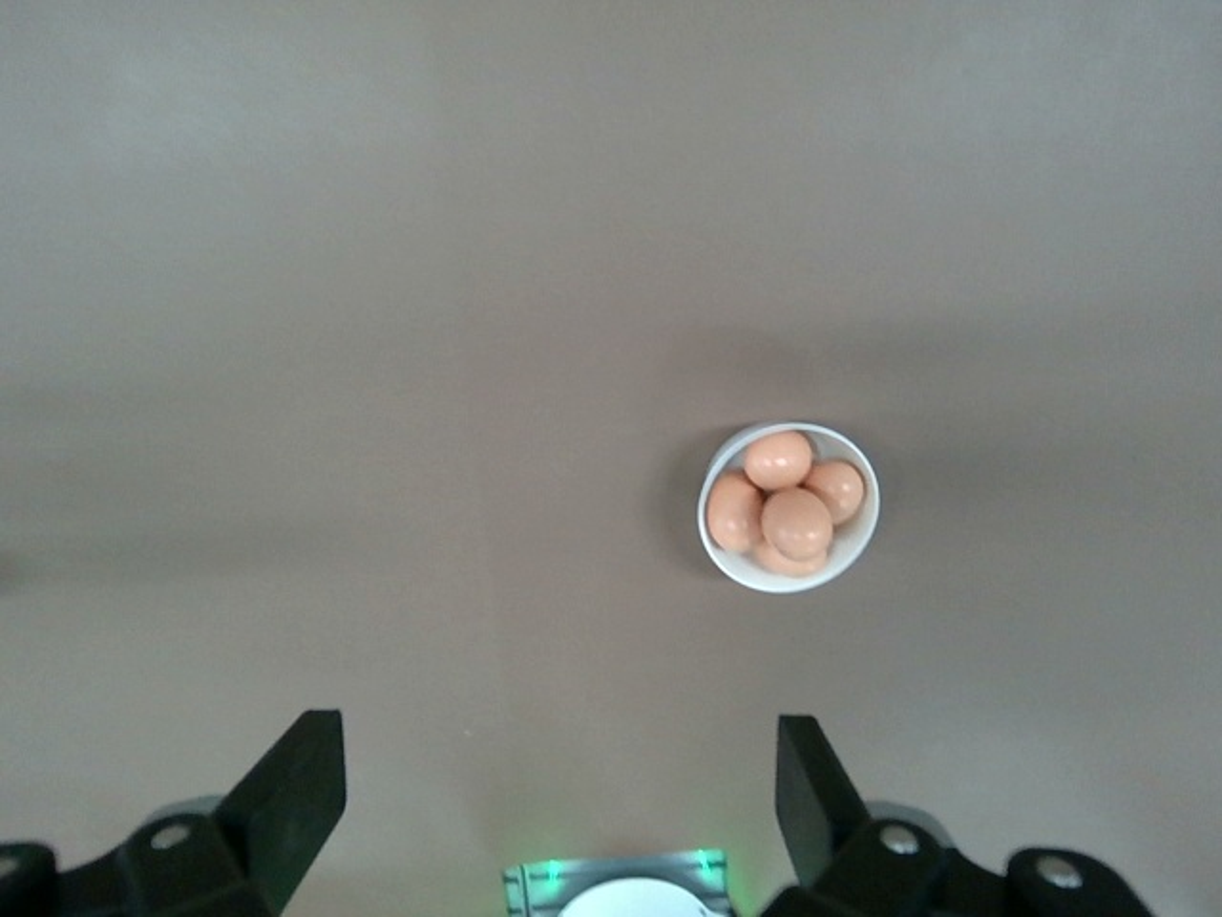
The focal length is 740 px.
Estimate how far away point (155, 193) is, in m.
0.44
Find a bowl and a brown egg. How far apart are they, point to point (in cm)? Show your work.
Bowl: at (850, 539), depth ≈ 49.0 cm
Brown egg: at (778, 459), depth ≈ 45.9 cm
Offset across the image ≈ 7.7 cm
Depth offset = 49.0 - 45.9 = 3.1 cm
Distance = √(offset across the image² + depth offset²) = √(7.7² + 3.1²) = 8.3 cm
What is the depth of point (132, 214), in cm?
44.3
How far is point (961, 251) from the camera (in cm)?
46.9
